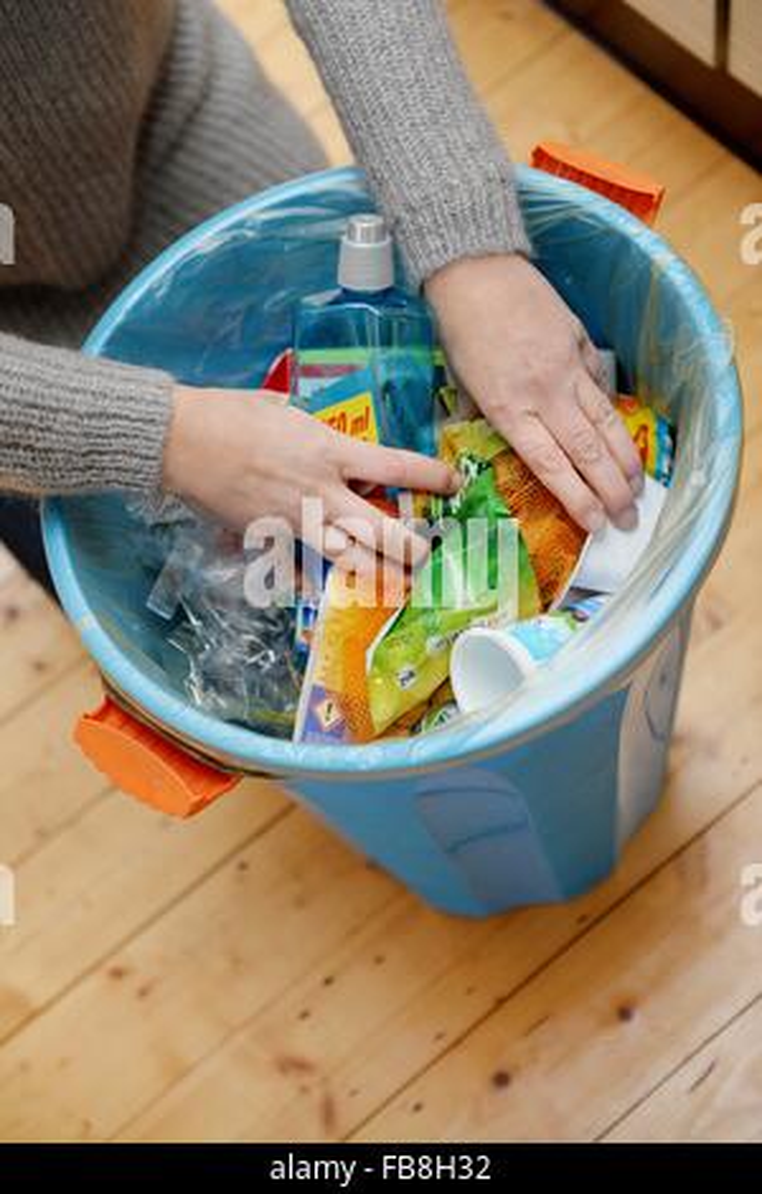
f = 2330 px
[request] Find out if the clear plastic wrapper near column 222, row 628 is farther than 1.9 m from the camera
Write 1 for yes and 0 for no.
[reply] 0
[request] How far from the camera would you say the spot at column 687, row 1014 is? I need it in m.
[reply] 1.69 m.
[request] What's the camera's distance to the blue dish soap bottle near column 369, row 339? I need it in m.
[reply] 1.50 m.
[request] camera to the yogurt pot distance pls
I need it in m.
[reply] 1.33 m.
[request] Range to the spot at column 580, row 196? I need it in m.
[reply] 1.43 m.
[request] How far off is the spot at column 476, row 616 from whoever took this picture? I need it in m.
[reply] 1.38 m.
[request] Distance from the clear plastic wrapper near column 222, row 628 to the blue dish soap bottle near column 369, row 339? I need it in m.
[reply] 0.21 m.
[request] is the camera less than 1 m away from the spot at column 382, row 49
Write 1 for yes and 0 for no.
[reply] 0
